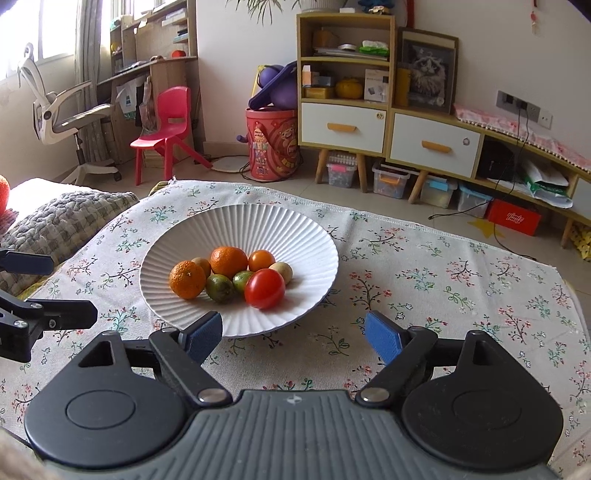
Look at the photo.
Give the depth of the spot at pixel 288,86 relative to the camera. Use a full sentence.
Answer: Seen from the camera, the spot at pixel 288,86 lies at a depth of 41.2 inches.
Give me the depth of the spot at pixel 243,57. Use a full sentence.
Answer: From where the picture was taken, the spot at pixel 243,57 is about 48.2 inches away.
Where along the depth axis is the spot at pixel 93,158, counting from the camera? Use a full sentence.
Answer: Measured from the camera, the spot at pixel 93,158 is 61.1 inches away.
